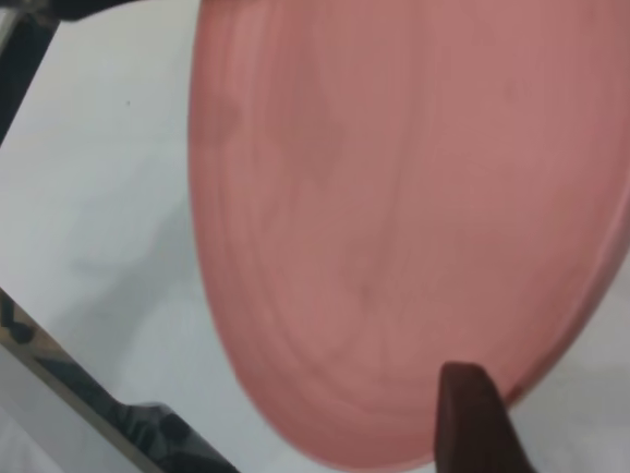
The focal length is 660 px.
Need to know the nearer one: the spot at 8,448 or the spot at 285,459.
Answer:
the spot at 285,459
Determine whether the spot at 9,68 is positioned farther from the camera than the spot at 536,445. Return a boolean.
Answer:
true
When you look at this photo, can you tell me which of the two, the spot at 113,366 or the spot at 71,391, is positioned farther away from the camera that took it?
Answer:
the spot at 71,391
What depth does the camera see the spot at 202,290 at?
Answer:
20.4 in
